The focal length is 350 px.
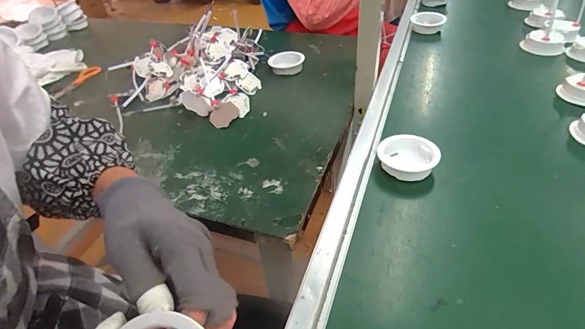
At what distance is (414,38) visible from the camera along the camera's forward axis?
0.768 m

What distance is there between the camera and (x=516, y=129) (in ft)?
1.934

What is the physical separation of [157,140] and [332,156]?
283mm

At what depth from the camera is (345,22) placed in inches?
43.51

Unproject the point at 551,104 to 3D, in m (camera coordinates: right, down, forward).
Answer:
(0.411, -0.095, 0.556)

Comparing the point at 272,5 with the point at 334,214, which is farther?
the point at 272,5

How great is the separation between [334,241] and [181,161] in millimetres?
281

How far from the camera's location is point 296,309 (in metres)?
0.304

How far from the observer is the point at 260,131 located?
22.25 inches

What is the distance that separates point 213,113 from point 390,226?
35.8 cm

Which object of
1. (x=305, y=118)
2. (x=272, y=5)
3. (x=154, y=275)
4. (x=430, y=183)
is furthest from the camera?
(x=272, y=5)

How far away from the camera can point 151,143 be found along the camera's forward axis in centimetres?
56.3

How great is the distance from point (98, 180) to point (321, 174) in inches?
10.72

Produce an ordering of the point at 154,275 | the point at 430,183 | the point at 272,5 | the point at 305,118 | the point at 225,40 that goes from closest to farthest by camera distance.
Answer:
the point at 154,275 → the point at 430,183 → the point at 305,118 → the point at 225,40 → the point at 272,5

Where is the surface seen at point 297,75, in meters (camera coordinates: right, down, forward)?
(0.011, -0.183, 0.719)

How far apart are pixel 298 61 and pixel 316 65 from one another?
2.30 inches

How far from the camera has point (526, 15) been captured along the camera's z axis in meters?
0.788

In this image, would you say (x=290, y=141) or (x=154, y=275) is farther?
(x=290, y=141)

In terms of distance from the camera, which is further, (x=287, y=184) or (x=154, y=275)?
(x=287, y=184)

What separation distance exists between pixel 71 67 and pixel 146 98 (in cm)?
24.7

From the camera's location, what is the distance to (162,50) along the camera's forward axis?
0.737m

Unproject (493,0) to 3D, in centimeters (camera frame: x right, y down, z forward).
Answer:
(52.4, -42.8, 91.4)

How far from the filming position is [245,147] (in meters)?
0.536
